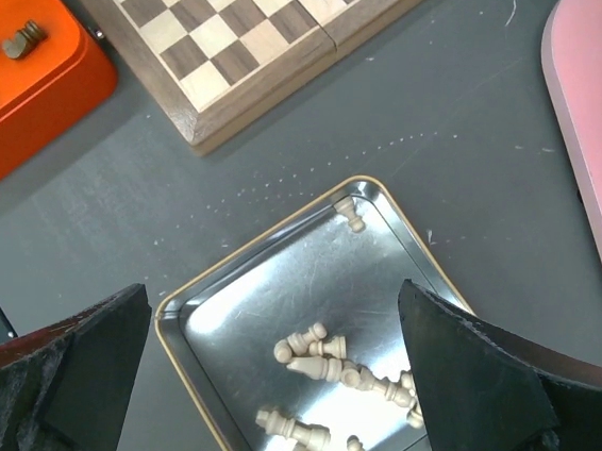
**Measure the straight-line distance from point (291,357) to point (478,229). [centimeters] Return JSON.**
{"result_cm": 17.7}

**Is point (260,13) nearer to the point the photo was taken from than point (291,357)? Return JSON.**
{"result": false}

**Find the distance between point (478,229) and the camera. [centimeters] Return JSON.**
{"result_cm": 33.3}

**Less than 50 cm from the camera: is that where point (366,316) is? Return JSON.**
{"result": true}

